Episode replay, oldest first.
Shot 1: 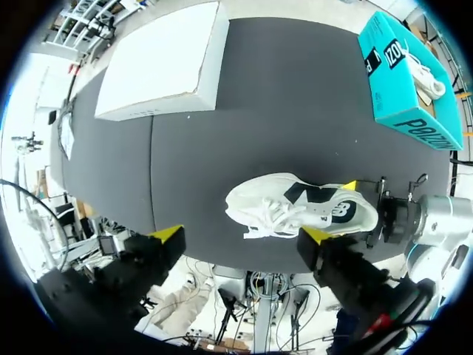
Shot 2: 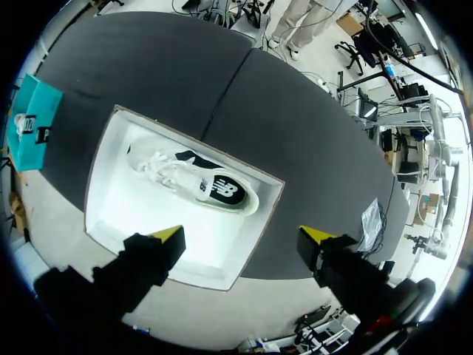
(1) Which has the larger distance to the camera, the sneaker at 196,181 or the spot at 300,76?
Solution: The spot at 300,76.
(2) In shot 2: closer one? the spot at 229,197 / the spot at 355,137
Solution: The spot at 229,197.
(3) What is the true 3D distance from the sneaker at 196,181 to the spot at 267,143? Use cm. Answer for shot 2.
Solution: 21.8 cm.
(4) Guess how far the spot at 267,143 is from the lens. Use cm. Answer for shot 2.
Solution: 39.9 cm.
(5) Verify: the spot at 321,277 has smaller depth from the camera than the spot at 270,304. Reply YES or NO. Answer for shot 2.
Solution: YES.
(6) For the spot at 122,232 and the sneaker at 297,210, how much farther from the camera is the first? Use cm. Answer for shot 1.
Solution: 101.3 cm.
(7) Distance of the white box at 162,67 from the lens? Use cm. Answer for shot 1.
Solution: 23.2 cm.
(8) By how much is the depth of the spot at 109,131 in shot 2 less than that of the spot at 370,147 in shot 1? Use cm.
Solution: 4.3 cm.
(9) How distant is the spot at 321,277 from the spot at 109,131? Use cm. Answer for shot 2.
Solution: 37.2 cm.
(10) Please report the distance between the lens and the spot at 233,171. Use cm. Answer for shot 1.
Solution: 33.5 cm.
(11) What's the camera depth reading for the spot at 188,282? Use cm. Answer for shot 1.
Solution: 128.5 cm.
